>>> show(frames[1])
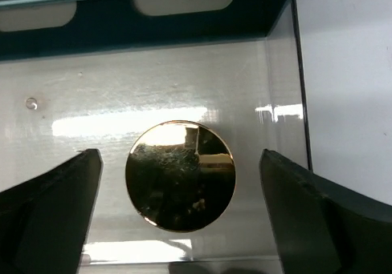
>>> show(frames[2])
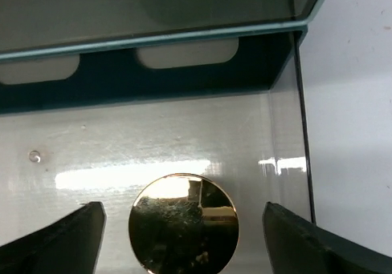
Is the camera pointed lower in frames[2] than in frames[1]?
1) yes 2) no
2)
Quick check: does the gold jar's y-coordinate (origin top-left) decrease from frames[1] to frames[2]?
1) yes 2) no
2)
